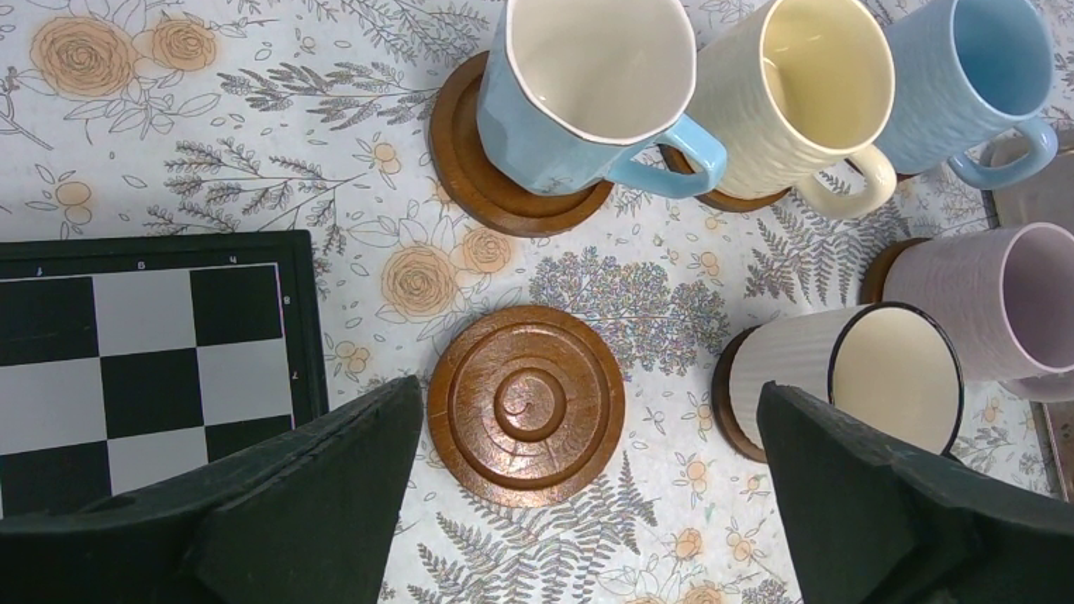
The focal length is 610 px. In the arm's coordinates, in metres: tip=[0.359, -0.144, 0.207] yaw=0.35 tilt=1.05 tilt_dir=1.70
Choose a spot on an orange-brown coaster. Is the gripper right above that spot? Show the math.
Orange-brown coaster: pixel (524, 393)
Where the gripper would land: (470, 401)
Error right in the image ≈ 0.029 m
Error up in the image ≈ 0.004 m
Image right, in the arm's axes = (cos(yaw), sin(yaw)) = (cos(0.35), sin(0.35)) = (0.939, 0.343)
Image up, in the arm's axes = (-sin(yaw), cos(yaw)) = (-0.343, 0.939)
Move = error right · image right + error up · image up = 0.029 · (0.939, 0.343) + 0.004 · (-0.343, 0.939) = (0.026, 0.014) m
New position = tip + move = (0.359, -0.144) + (0.026, 0.014) = (0.385, -0.130) m
Distance to move = √(0.026² + 0.014²) = 0.030 m
Lined up (within 0.02 m)? 0.030 ≥ 0.02, so no
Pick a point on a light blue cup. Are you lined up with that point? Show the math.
Light blue cup: pixel (971, 42)
Where the gripper would land: (470, 401)
Error right in the image ≈ 0.311 m
Error up in the image ≈ 0.239 m
Image right, in the arm's axes = (cos(yaw), sin(yaw)) = (cos(0.35), sin(0.35)) = (0.939, 0.343)
Image up, in the arm's axes = (-sin(yaw), cos(yaw)) = (-0.343, 0.939)
Move = error right · image right + error up · image up = 0.311 · (0.939, 0.343) + 0.239 · (-0.343, 0.939) = (0.210, 0.331) m
New position = tip + move = (0.359, -0.144) + (0.210, 0.331) = (0.569, 0.187) m
Distance to move = √(0.210² + 0.331²) = 0.392 m
Lined up (within 0.02 m)? 0.392 ≥ 0.02, so no
